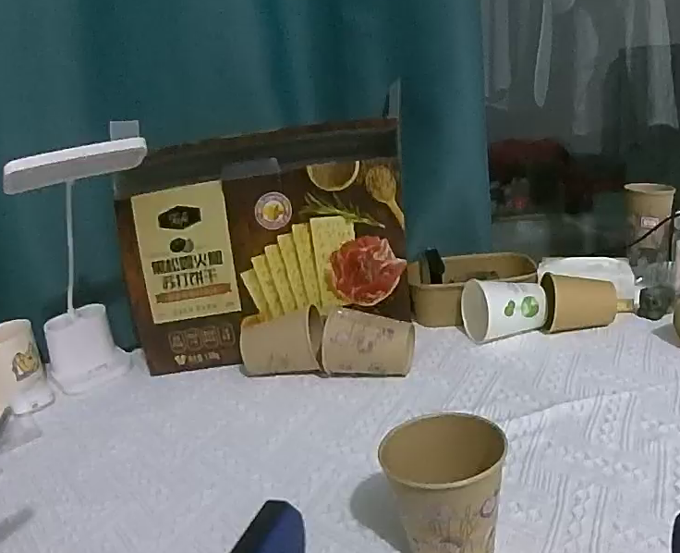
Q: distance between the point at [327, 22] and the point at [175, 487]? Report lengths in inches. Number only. 22.6
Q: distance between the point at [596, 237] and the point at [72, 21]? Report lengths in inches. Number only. 46.0
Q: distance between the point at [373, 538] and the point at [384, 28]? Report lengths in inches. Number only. 22.9
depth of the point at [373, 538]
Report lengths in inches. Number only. 14.0
